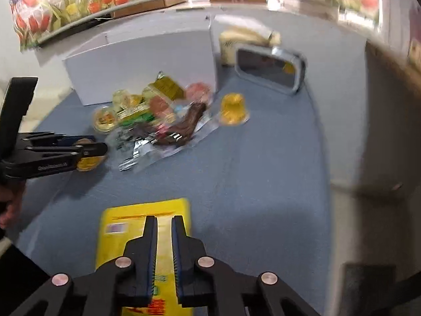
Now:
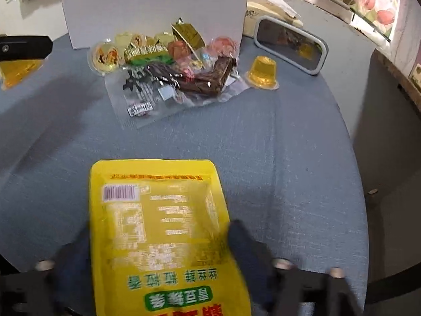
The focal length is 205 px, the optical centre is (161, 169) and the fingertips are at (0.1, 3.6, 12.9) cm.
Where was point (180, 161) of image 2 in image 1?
[155, 203]
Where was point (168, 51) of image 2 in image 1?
[149, 108]
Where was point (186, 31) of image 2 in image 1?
[163, 86]
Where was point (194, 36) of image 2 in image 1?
[171, 87]
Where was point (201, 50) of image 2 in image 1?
[175, 101]
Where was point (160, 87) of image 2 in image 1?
[140, 145]
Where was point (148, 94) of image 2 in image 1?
[133, 151]
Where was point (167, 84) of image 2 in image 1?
[144, 142]
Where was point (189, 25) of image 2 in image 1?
[167, 78]
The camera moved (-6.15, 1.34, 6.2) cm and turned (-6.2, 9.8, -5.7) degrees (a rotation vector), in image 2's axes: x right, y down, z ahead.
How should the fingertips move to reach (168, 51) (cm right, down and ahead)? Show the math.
In image 1: (149, 108)
Lens distortion: significant, but it mostly cancels in the depth
With the camera's turn undone = (149, 108) rotated by (6.2, -9.8, 5.7) degrees = (120, 78)
Parallax in x = 120 − 168 = -48 px
Pixels from centre = 120 − 161 = -41 px
Depth = (focal length × move right − pixels from centre × move ahead) / parallax = (205 × (-6.15) − (-41) × 6.2) / (-48) = (-1260.75 − (-254.2)) / (-48) = -1006.55 / (-48) = 21.0 cm
Right of the camera ≈ 0.9 cm
Down from the camera ≈ -13.8 cm
From the fingertips = (right, down, depth) − fingertips = (0.9, -13.8, 21.0) − (0.1, 3.6, 12.9) = (0.8, -17.4, 8.1) cm
Between the fingers? no
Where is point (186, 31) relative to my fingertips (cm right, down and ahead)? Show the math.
In image 1: (163, 86)
Lens distortion: too large to triangulate
Depth by eye ≈ 21.3 cm
Right of the camera ≈ 3.2 cm
Down from the camera ≈ -17.4 cm
From the fingertips = (right, down, depth) − fingertips = (3.2, -17.4, 21.3) − (0.1, 3.6, 12.9) = (3.1, -21.0, 8.4) cm
Between the fingers? no
